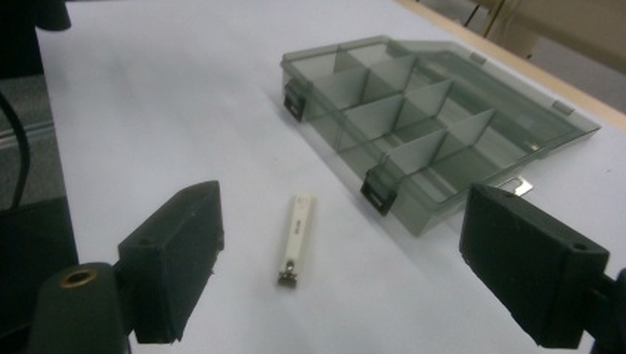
How far is the point at (448, 62) from me, looking through this camera, in meters? Round it. Just the number.
0.40

How far is the box at pixel (412, 126) from me, looking through this camera, in meters? Round it. Just the number.
0.27

How far is the point at (453, 55) from me, looking through this camera, in meters? Round it. Just the number.
0.41

